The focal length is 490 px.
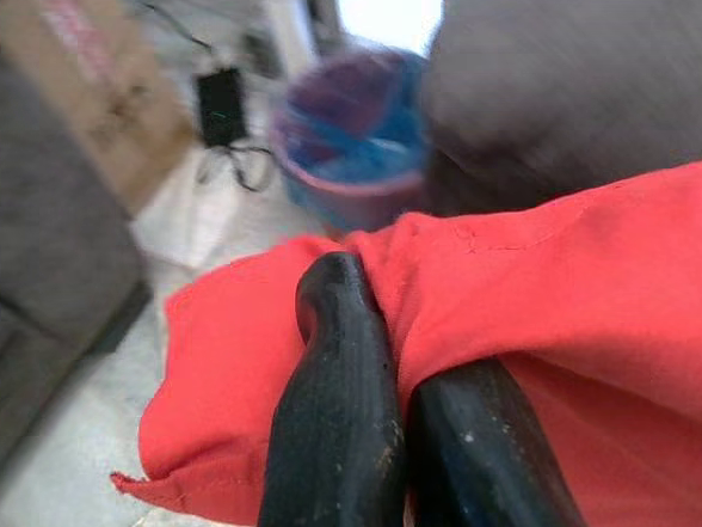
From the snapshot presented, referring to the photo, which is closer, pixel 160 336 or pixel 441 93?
pixel 441 93

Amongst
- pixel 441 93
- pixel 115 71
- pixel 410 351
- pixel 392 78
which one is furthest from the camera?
pixel 115 71

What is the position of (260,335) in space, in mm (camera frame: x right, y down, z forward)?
(-21, 16, 111)

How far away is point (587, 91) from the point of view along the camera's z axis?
0.768ft

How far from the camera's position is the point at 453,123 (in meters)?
0.27

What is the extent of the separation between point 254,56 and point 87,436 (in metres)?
0.81

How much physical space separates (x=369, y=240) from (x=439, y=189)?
249 mm

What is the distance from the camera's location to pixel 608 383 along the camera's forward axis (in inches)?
2.72

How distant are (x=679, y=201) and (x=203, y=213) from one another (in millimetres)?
900

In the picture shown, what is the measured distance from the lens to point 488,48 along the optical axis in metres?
0.26

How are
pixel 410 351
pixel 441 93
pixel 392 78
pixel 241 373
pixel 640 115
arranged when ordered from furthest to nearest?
pixel 392 78
pixel 441 93
pixel 640 115
pixel 241 373
pixel 410 351

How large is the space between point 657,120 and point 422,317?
22.6 cm

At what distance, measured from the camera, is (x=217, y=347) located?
0.11 m

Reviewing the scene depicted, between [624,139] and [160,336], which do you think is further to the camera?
[160,336]

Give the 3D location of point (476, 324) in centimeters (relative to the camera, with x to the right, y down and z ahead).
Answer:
(1.7, 0.8, 6.3)

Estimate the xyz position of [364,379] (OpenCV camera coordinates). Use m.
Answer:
(0.002, 0.014, 0.060)

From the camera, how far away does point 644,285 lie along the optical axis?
0.225 feet

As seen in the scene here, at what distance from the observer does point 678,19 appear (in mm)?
235

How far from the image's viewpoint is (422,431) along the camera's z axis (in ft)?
0.20

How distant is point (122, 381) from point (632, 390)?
0.83 meters

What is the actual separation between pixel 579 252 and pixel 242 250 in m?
0.82

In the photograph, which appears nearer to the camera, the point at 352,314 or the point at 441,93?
the point at 352,314

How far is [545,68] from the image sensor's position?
0.787 feet
